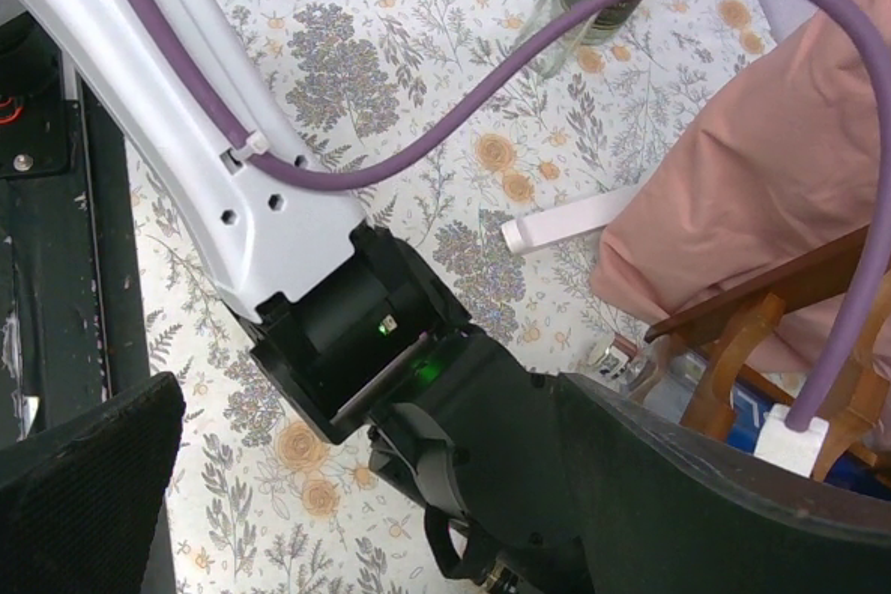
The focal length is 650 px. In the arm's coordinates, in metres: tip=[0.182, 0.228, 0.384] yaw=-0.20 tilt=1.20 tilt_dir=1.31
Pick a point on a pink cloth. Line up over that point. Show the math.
Pink cloth: pixel (758, 190)
Going straight down, the gripper lands at: (302, 480)
Gap right in the image ≈ 0.289 m
Gap up in the image ≈ 0.176 m
Image right, in the arm's axes = (cos(yaw), sin(yaw)) = (cos(-0.20), sin(-0.20)) = (0.980, -0.199)
Image up, in the arm's axes = (-sin(yaw), cos(yaw)) = (0.199, 0.980)
Move = gap right × image right + gap up × image up = 0.289 × (0.980, -0.199) + 0.176 × (0.199, 0.980) = (0.318, 0.115) m
Goal = tip + move = (0.182, 0.228) + (0.318, 0.115) = (0.500, 0.343) m
Length of the move = √(0.318² + 0.115²) = 0.338 m
Lined up before moving (within 0.02 m)? 0.338 ≥ 0.02, so no
